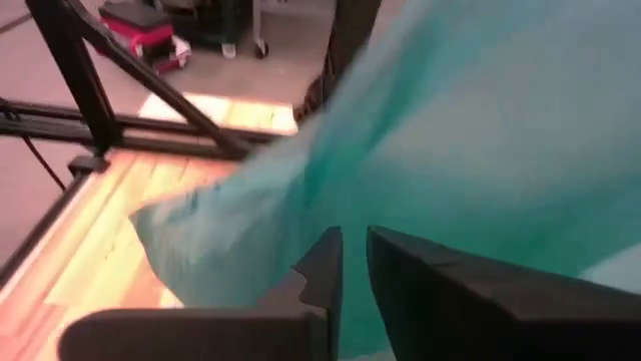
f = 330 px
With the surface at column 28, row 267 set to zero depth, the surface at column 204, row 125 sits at 11.6 cm.
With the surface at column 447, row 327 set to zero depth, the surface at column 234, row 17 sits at 220.0 cm.
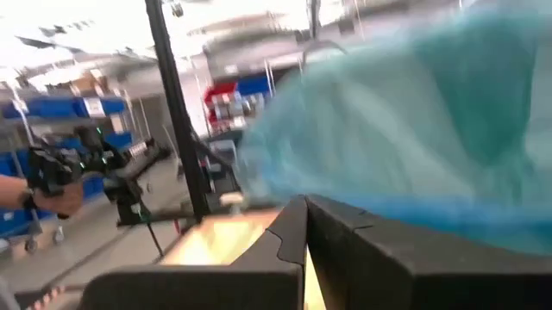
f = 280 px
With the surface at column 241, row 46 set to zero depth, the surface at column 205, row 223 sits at -377.5 cm.
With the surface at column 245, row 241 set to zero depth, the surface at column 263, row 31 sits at 384.3 cm.
